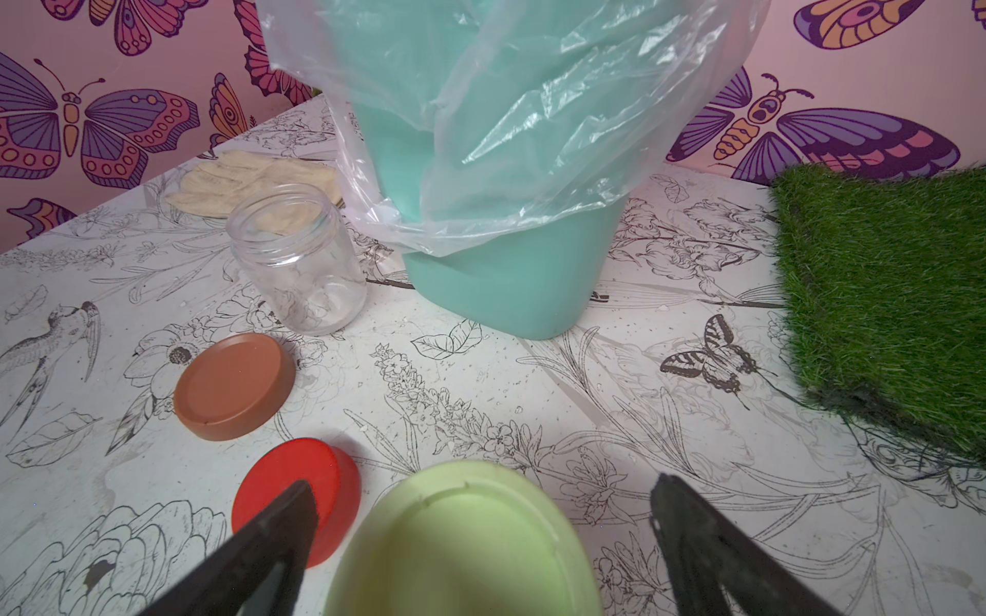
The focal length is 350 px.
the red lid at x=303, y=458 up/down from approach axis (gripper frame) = 99 mm down
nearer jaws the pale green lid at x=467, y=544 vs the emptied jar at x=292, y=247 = pale green lid
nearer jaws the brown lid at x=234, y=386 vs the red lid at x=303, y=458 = red lid
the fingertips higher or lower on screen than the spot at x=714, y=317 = lower
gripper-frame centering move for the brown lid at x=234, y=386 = 199 mm to the left, 90 mm down
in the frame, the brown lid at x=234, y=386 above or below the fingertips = above
